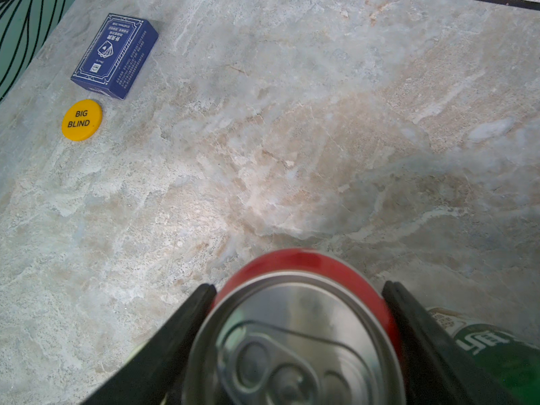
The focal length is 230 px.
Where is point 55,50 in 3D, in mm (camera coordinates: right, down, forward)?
(-299, -199, 355)

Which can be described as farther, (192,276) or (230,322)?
(192,276)

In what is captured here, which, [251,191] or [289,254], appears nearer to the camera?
[289,254]

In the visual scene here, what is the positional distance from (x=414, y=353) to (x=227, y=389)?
5.7 centimetres

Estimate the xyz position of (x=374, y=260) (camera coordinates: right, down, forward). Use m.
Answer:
(0.082, 0.042, 0.170)

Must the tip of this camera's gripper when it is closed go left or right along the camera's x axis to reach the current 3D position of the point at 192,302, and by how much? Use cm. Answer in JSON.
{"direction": "left", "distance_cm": 4.1}

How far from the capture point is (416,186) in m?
0.177

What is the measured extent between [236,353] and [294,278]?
1.02 inches

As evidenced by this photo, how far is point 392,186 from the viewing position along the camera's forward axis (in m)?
0.183

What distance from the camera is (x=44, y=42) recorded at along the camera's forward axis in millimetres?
367

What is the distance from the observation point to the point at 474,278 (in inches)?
5.88

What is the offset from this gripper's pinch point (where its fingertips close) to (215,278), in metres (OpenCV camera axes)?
(-0.061, 0.009, 0.105)

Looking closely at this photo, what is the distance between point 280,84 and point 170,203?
158 millimetres

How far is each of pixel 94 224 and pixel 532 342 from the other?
14.43 inches

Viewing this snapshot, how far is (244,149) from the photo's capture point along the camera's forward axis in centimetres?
22.7

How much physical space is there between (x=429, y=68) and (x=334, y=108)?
0.324 ft

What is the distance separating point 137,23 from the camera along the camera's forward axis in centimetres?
29.3

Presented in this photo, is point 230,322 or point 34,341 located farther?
point 34,341

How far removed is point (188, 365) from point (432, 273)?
0.169 m

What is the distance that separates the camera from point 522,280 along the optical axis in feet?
0.463

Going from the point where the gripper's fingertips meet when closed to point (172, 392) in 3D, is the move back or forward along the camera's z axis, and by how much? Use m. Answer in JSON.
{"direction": "back", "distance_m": 0.024}

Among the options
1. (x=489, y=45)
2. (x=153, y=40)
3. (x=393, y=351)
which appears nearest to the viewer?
(x=393, y=351)

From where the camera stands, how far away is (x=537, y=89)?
0.174 metres

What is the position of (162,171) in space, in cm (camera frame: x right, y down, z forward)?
(-10.7, -2.9, 24.5)

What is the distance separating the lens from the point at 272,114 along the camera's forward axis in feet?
0.758

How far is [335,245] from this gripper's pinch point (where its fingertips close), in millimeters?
97

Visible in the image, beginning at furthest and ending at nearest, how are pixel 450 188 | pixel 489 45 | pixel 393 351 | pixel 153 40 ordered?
pixel 153 40
pixel 489 45
pixel 450 188
pixel 393 351
